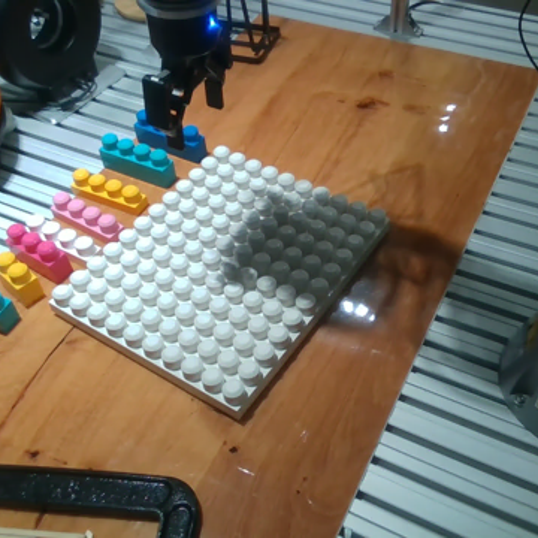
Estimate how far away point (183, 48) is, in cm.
71.8
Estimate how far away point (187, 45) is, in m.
0.716
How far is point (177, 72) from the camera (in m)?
0.738
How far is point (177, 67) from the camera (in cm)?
73.6
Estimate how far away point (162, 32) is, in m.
0.709
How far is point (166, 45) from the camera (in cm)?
71.9
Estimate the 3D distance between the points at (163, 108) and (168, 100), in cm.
0.9
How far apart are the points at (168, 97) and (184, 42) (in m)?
0.060
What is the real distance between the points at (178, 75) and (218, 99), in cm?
11.5
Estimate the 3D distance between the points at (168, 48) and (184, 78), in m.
0.041
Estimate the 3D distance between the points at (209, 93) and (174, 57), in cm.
12.7
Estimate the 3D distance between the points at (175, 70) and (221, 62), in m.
0.112
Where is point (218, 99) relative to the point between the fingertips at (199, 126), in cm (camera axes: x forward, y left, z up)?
1.4, -2.2, 3.6
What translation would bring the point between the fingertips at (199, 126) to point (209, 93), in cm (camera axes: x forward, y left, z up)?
1.4, -1.1, 4.4
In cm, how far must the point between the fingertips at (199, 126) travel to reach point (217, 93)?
4.8
